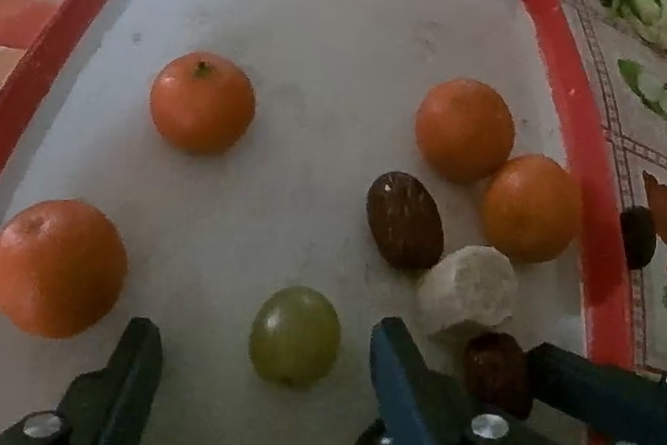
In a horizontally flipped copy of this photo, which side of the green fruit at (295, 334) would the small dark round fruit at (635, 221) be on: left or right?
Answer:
left
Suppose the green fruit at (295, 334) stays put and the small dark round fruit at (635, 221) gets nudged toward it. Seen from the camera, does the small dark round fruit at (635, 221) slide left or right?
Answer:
left
